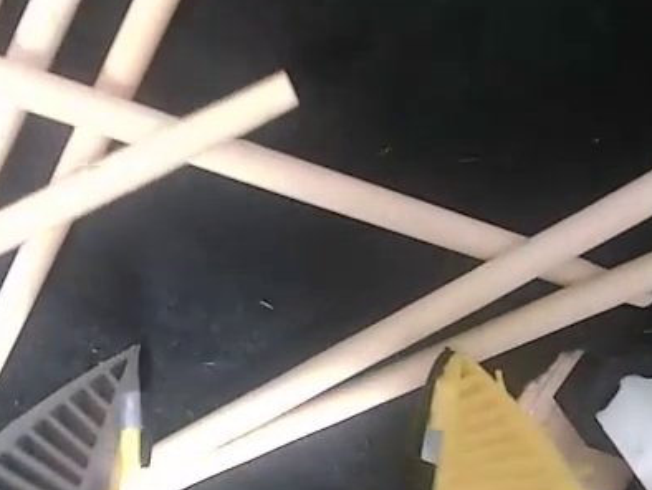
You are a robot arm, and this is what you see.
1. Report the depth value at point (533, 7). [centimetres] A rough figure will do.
12 centimeters
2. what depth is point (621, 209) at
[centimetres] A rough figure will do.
13 centimeters
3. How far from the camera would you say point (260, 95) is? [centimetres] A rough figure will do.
11 centimeters
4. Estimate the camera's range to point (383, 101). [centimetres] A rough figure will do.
12 centimeters
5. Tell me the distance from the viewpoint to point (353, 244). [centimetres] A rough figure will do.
13 centimeters
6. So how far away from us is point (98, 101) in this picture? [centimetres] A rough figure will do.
11 centimeters
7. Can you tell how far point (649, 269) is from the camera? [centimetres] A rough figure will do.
13 centimeters
